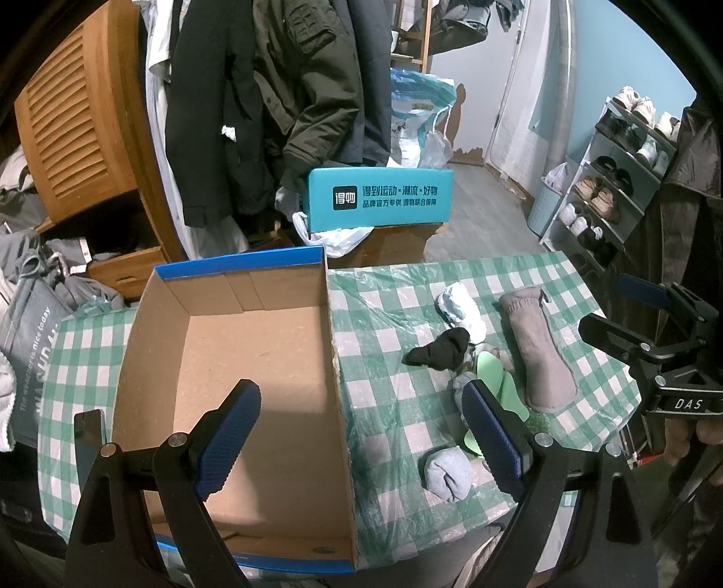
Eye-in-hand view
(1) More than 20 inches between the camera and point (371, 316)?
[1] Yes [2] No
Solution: 2
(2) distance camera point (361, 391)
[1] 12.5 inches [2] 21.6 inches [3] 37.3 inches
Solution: 1
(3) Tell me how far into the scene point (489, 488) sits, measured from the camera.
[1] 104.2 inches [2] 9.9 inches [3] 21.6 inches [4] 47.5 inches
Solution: 2
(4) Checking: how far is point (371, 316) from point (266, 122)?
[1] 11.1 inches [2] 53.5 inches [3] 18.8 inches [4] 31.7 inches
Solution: 3
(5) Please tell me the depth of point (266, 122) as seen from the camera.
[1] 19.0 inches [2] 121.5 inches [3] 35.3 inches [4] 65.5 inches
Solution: 1
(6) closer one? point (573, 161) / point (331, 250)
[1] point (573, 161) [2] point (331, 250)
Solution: 2
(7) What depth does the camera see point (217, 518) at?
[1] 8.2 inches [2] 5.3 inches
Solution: 1
